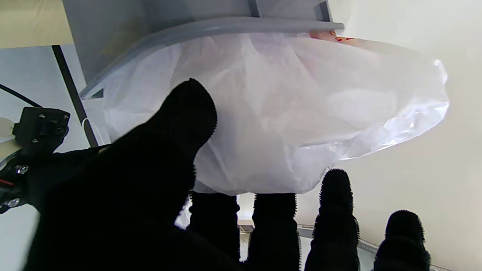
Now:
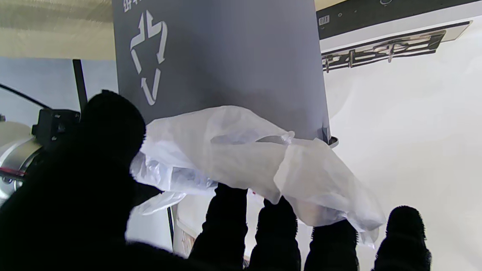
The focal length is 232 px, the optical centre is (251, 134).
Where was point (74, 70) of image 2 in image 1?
[56, 59]
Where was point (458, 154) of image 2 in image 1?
out of view
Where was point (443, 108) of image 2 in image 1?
[464, 1]
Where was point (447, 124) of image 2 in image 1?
[471, 18]
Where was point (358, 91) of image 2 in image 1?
[360, 9]
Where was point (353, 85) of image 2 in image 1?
[354, 4]
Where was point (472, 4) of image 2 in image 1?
out of view
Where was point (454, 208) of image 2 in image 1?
out of view
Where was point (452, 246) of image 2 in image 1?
out of view
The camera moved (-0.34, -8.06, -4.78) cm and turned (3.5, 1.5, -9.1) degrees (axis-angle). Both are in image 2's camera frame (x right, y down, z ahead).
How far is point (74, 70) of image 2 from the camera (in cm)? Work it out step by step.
Match in image 1: (56, 59)
Lens distortion: small
Corrected for the turn = (56, 59) rotated by (-3.5, -1.5, 9.1) degrees = (63, 43)
Disparity in y = 43 − 70 = -27 px
Pixels from centre = 43 − 134 = -91 px
Depth = (focal length × move down − pixels from centre × move ahead) ÷ disparity = (232 × (-8.06) − (-91) × (-4.78)) ÷ (-27) = (-1869.92 − 434.98) ÷ (-27) = -2304.9 ÷ (-27) = 85.4 cm
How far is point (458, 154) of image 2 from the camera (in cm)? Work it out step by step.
Match in image 1: out of view, so can't triangulate
Depth ≈ 38.3 cm
